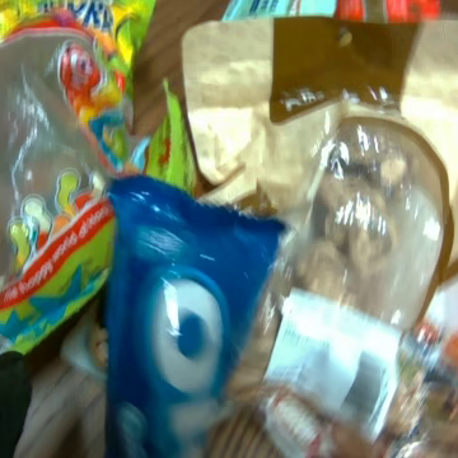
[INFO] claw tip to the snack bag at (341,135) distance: 133 millimetres
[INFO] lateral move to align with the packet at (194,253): left: 13 millimetres
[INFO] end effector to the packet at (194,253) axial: 37 millimetres
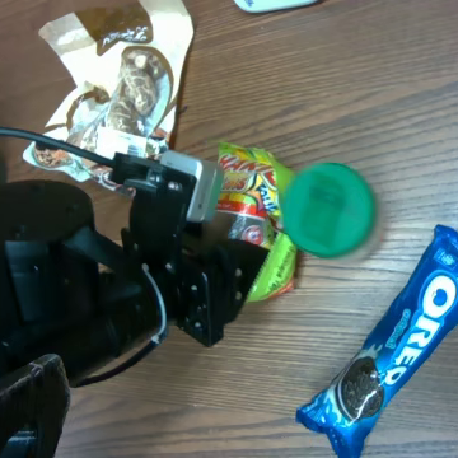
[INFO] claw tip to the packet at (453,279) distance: 235 millimetres
